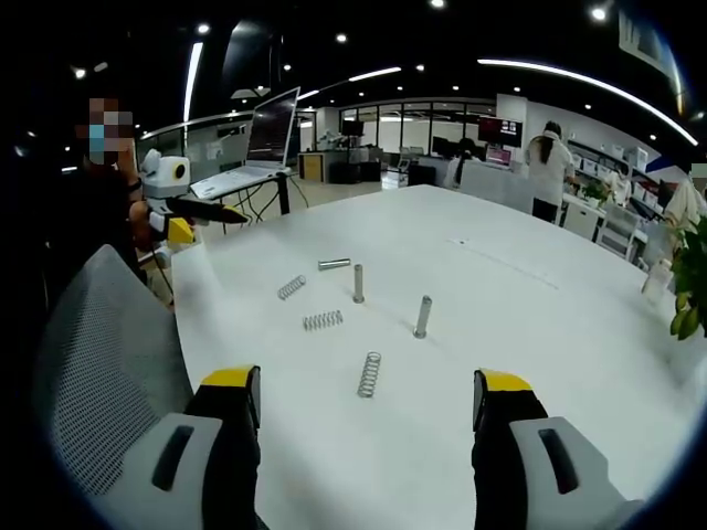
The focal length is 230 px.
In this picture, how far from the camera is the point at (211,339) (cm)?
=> 26.0 cm.
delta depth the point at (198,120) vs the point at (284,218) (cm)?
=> 326.8 cm.
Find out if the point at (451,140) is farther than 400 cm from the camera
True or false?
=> True.
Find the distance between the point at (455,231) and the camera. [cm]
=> 59.6 cm.
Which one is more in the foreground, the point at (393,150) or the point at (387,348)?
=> The point at (387,348).
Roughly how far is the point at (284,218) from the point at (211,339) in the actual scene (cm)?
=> 48.8 cm.
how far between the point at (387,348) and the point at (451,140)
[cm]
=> 636.1 cm.
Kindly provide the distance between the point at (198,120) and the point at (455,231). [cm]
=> 673.9 cm.
